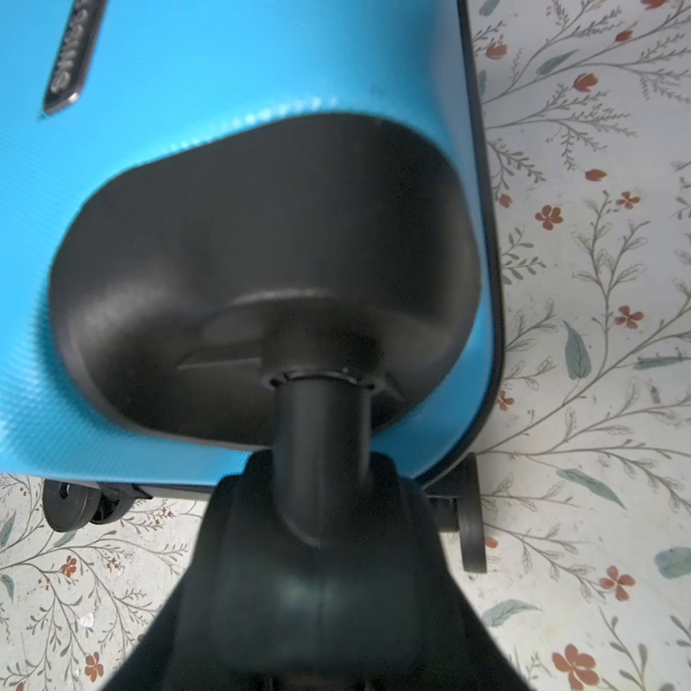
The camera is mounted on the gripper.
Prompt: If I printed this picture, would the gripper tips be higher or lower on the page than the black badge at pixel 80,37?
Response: lower

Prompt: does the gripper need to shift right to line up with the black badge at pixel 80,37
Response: no

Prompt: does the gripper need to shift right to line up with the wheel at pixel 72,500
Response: no

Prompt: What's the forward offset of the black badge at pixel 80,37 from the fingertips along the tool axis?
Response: approximately 5.7 cm

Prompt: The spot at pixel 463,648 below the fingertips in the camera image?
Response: yes

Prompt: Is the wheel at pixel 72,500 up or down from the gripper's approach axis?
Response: down

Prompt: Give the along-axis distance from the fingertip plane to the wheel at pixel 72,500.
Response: approximately 14.9 cm

